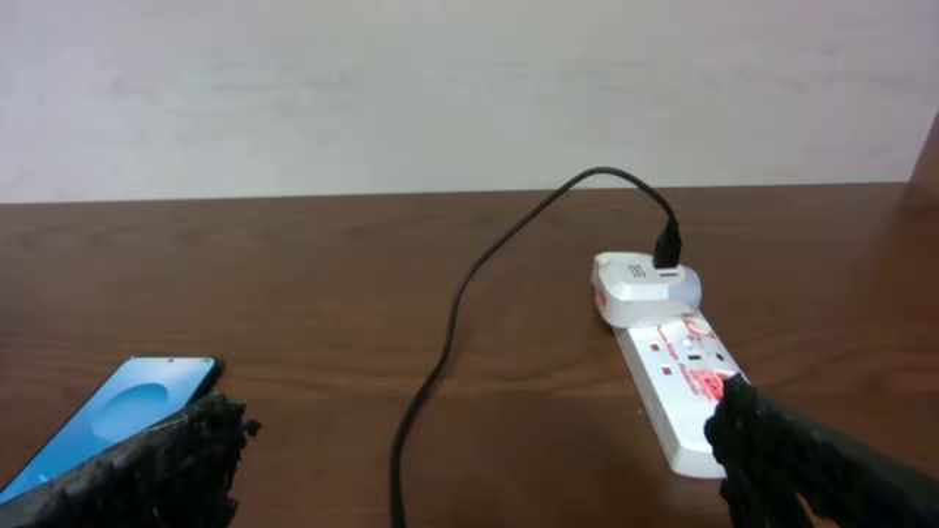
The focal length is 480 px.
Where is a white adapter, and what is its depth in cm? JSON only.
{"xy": [680, 361], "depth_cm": 30.4}
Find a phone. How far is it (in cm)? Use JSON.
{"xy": [154, 383], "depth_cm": 32.7}
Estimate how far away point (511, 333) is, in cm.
37.4
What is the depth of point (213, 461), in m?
0.080
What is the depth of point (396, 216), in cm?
56.3
